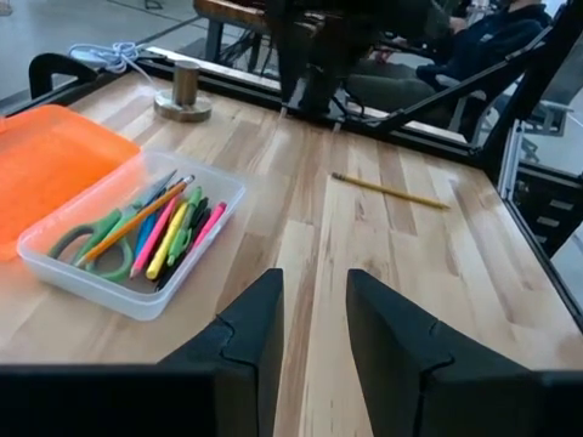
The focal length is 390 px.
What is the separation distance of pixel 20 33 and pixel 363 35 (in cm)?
393.1

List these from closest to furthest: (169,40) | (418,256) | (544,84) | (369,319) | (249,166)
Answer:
(369,319)
(418,256)
(249,166)
(544,84)
(169,40)

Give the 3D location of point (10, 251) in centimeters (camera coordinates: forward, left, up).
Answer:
(32.7, 23.9, -2.8)

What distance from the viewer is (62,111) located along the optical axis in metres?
0.480

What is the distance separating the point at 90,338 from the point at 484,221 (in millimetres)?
559

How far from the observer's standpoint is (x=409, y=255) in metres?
0.491

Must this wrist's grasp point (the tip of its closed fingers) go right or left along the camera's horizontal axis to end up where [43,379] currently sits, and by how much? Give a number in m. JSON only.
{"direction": "left", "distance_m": 0.030}

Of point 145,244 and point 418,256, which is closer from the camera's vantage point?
point 145,244

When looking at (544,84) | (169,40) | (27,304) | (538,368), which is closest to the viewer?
(27,304)

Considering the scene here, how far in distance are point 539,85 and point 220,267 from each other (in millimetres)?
653

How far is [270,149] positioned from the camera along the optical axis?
0.629m

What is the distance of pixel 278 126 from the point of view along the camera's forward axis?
0.715m

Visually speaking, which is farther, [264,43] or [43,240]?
[264,43]

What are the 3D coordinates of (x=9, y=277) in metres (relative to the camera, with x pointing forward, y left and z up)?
(0.322, 0.237, -0.049)

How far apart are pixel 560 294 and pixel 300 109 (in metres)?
0.519

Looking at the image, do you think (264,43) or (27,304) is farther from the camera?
(264,43)

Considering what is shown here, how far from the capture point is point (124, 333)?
0.307 m

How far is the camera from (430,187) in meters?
0.665

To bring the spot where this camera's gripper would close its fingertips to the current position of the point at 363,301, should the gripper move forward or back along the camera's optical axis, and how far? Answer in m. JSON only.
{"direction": "back", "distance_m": 0.023}

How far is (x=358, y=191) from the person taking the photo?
1.940 ft

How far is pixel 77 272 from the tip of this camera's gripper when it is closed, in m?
0.264

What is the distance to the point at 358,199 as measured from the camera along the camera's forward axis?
0.571 m

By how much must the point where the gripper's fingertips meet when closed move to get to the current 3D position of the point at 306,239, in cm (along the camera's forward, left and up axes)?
(35.5, -1.0, -0.5)

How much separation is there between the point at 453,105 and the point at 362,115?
0.712 ft

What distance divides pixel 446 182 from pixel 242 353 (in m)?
0.697

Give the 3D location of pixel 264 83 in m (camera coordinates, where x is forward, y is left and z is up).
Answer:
(0.845, 0.059, 0.290)

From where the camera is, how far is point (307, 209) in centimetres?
51.7
